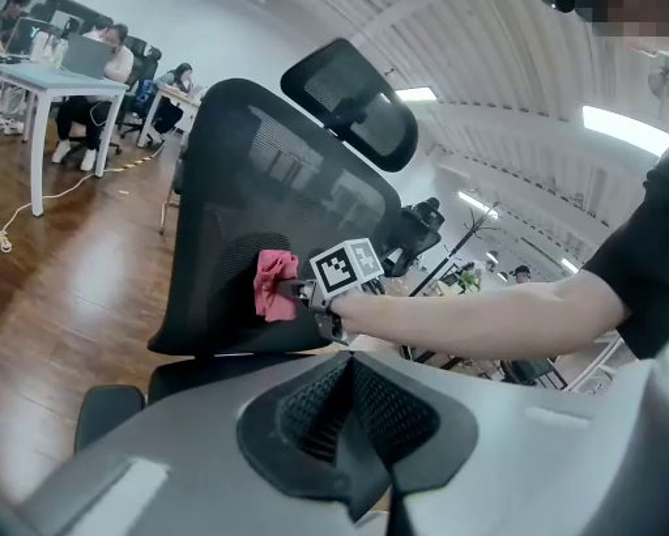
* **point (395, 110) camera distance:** 34.0 cm
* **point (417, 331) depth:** 24.1 cm
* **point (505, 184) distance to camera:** 280.8 cm
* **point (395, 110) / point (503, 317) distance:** 43.3 cm
